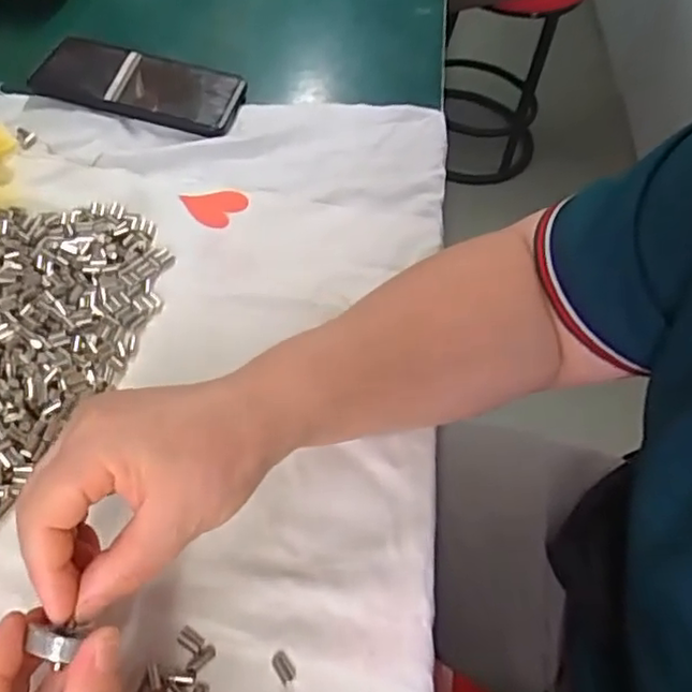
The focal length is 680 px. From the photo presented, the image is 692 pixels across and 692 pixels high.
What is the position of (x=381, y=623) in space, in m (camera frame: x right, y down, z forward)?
(0.015, 0.124, 0.317)

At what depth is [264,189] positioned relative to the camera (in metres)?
0.47

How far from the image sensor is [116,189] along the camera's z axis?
0.46m

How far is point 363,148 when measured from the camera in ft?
1.70

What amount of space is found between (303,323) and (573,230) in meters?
0.16

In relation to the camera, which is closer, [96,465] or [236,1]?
[96,465]

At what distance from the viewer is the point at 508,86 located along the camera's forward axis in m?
1.81

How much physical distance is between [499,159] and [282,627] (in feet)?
5.06

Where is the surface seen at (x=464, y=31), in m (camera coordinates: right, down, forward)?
(0.296, -0.799, 1.724)

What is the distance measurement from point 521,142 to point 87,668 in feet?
5.45

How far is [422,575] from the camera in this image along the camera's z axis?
1.088 ft

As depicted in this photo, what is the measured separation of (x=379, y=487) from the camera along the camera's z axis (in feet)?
1.17

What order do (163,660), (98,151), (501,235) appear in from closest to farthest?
(163,660) → (501,235) → (98,151)

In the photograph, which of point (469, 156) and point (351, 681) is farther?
point (469, 156)

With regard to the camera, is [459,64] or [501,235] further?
[459,64]

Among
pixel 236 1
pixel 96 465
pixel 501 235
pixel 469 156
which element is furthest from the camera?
pixel 469 156

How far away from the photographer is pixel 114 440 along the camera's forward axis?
0.24m

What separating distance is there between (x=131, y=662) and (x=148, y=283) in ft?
0.71

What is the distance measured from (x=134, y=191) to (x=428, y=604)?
0.32 m

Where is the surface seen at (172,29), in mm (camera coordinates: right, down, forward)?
(-184, -336, 685)

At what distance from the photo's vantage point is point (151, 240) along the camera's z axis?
1.416 feet

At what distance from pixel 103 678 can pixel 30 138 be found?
40.6 cm

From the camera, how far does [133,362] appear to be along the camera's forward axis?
0.38 meters
